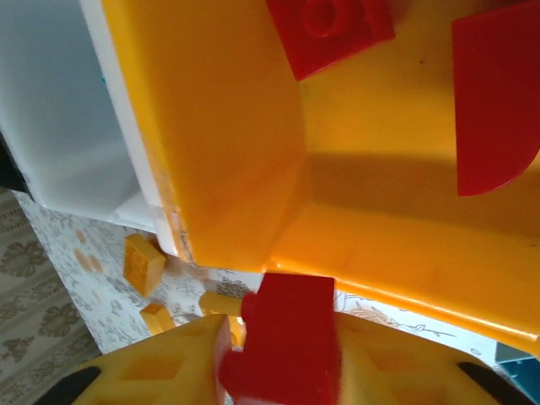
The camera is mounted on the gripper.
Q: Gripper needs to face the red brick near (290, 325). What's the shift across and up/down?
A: 0.3 cm to the right / 0.8 cm up.
